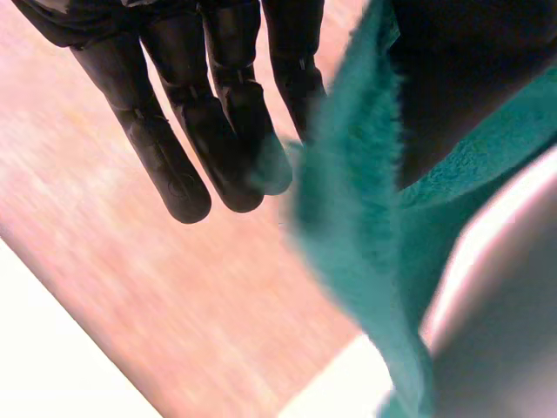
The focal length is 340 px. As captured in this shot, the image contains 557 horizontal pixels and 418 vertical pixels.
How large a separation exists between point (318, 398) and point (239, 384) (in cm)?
13.1

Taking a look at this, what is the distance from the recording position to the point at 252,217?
0.56 metres

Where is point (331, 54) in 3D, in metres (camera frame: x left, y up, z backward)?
(-0.088, 0.267, -0.577)

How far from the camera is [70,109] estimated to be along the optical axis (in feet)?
1.88

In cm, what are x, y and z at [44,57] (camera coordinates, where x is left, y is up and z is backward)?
(40.2, 26.4, -58.0)

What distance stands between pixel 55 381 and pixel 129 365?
0.11m

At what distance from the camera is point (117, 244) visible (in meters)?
0.56

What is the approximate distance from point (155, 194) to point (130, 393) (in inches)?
12.22

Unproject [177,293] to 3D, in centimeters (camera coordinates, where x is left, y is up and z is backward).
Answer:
(16.6, -13.3, -55.4)

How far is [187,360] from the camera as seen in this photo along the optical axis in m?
0.55

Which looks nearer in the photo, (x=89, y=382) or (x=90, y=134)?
(x=89, y=382)

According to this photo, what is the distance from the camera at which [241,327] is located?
550 millimetres

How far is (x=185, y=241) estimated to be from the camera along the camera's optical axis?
559mm

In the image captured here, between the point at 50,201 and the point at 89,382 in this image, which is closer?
the point at 89,382

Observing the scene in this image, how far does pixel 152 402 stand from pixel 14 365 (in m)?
0.20

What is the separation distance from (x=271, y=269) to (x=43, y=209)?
39.2 centimetres

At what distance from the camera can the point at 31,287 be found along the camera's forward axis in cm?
53.1

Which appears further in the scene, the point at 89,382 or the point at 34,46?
the point at 34,46

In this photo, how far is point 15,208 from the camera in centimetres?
56.4

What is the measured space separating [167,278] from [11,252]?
0.832ft

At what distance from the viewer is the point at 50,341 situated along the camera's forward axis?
49.4 cm
